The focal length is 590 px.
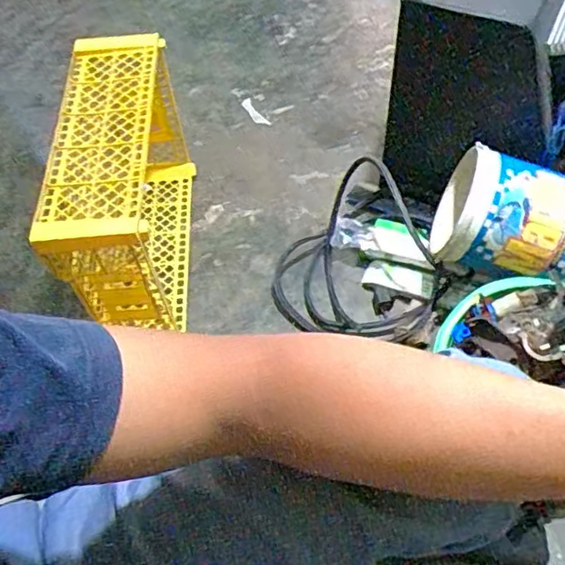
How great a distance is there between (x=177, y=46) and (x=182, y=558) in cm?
126.8

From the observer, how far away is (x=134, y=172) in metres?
0.780

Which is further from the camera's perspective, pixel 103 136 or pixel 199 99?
pixel 199 99

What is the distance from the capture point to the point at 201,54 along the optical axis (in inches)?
55.53

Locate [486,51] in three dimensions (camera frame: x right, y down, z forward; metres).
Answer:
(0.301, -0.340, 0.865)

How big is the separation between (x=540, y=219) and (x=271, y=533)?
594 mm

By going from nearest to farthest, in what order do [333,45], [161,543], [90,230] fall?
[161,543] → [90,230] → [333,45]

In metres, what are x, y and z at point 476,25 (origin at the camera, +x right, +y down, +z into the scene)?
(0.277, -0.366, 0.838)

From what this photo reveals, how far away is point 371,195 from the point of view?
1118mm

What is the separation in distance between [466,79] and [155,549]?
790 mm

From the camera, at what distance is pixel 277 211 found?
1.132 metres

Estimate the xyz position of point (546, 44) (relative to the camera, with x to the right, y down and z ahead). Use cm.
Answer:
(37.4, -33.7, 83.3)

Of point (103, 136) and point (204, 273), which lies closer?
point (103, 136)

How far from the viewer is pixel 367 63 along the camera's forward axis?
1.359m

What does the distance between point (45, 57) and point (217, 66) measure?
1.339ft

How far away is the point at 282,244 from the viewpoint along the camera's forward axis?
1.069 metres

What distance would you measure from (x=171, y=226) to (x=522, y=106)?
24.67 inches

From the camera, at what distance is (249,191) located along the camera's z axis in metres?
1.159

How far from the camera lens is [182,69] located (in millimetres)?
1376

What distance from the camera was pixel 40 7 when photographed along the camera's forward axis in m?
1.420

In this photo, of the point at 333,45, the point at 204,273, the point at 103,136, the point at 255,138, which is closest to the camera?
the point at 103,136

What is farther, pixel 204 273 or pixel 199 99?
pixel 199 99

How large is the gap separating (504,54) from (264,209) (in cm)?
49.1
